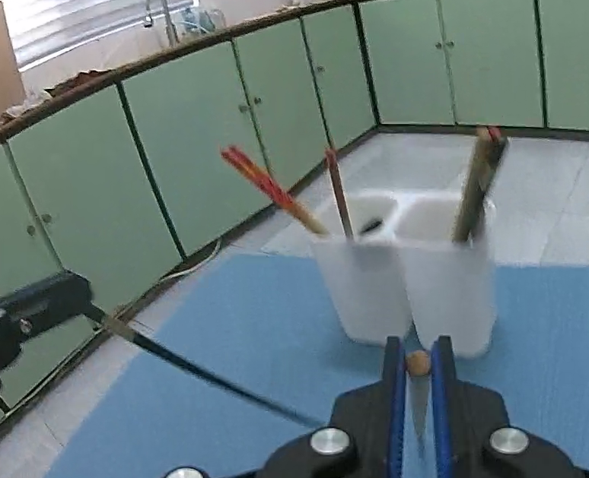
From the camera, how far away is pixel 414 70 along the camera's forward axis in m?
2.162

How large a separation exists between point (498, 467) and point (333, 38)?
7.481 ft

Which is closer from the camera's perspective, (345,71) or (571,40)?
(571,40)

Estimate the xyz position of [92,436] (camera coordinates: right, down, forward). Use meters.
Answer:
(-0.219, 0.196, 0.419)

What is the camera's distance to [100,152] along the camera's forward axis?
4.618 ft

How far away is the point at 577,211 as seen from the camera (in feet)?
4.368

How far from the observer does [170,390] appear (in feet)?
1.477

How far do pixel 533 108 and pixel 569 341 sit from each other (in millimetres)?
1864

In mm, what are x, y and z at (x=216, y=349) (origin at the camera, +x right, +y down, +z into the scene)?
(-86, 116, 484)

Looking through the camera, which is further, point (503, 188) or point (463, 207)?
point (503, 188)

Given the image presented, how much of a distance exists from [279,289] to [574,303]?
0.324 meters

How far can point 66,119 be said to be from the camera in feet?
4.267

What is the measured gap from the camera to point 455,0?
1.823m

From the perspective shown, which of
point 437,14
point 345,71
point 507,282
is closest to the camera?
point 507,282

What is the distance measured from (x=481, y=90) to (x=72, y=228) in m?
1.813

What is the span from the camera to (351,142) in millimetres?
2323

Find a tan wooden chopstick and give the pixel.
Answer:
(418, 362)

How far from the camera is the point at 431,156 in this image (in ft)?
6.674
